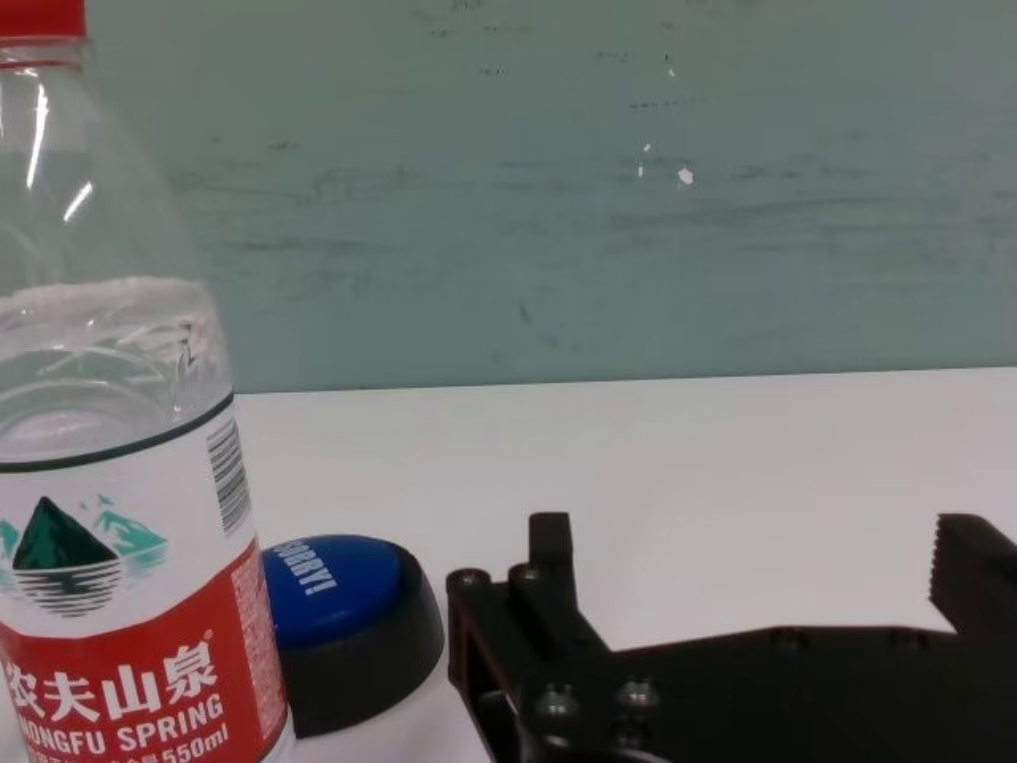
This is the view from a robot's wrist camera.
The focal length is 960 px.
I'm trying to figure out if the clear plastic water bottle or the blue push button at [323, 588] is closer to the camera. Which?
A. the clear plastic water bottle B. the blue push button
A
